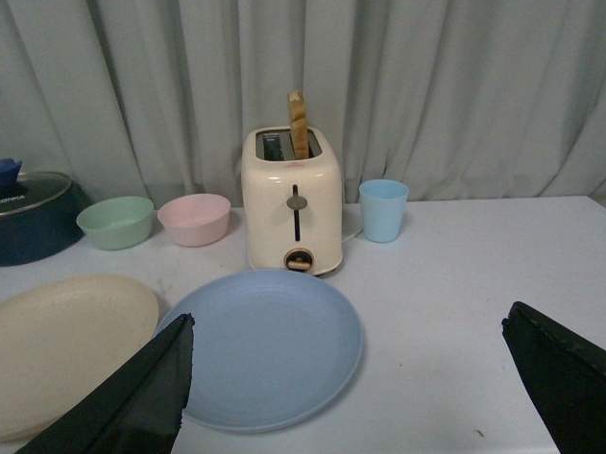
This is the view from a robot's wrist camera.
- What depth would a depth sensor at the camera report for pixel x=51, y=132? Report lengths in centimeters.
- around 63.0 centimetres
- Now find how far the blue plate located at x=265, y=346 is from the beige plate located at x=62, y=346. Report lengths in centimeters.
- around 23.4 centimetres
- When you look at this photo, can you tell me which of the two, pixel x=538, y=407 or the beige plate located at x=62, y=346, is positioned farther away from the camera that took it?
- the beige plate located at x=62, y=346
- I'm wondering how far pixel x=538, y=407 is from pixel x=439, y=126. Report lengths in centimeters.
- around 62.8 centimetres
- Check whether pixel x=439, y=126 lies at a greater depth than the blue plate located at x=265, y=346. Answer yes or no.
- yes
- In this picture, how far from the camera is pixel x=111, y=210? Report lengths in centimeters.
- around 67.3 centimetres
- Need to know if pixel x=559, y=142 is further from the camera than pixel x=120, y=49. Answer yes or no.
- yes
